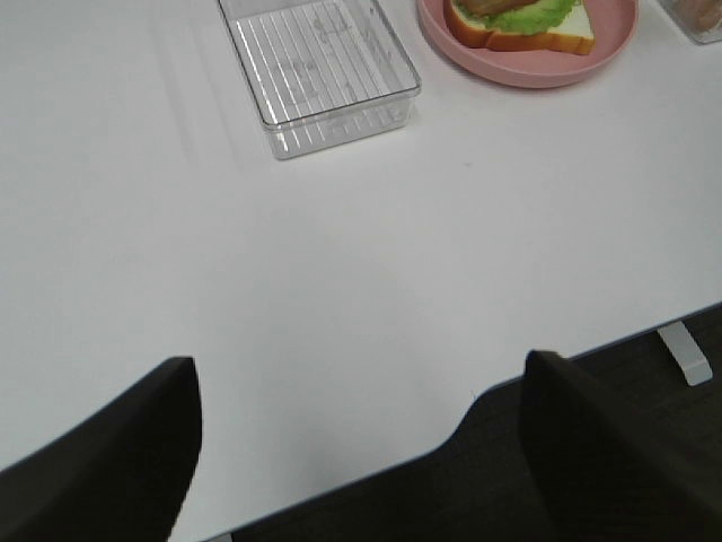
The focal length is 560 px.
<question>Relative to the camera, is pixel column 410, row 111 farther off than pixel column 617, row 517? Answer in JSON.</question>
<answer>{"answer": true}</answer>
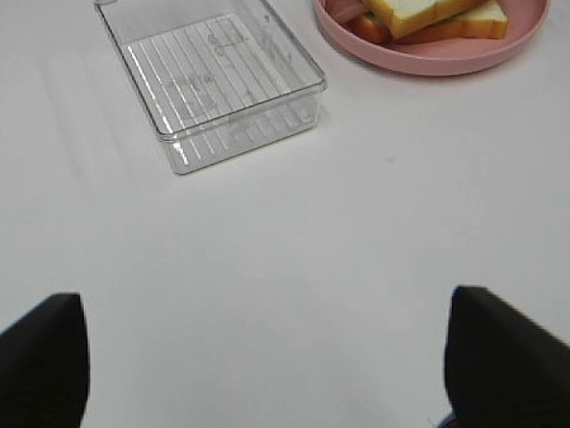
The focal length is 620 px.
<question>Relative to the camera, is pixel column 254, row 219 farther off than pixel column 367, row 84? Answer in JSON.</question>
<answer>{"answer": false}</answer>
